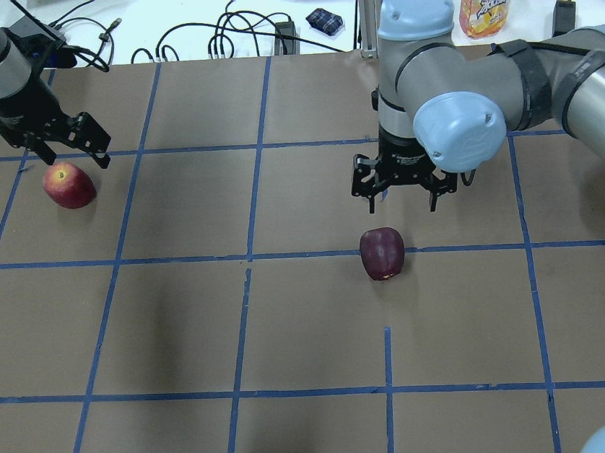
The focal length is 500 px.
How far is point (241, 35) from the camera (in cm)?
122.8
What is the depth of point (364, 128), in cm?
99.5
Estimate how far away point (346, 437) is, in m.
0.761
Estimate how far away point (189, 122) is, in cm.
103.4
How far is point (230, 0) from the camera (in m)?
1.290
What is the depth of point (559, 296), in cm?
83.4
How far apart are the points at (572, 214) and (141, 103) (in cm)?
88.8
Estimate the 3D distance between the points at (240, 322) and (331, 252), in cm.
19.7
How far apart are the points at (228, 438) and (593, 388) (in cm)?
56.2
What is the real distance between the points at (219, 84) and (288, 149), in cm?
24.0
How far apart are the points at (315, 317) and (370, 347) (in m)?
0.105
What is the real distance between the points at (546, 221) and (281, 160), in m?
0.510
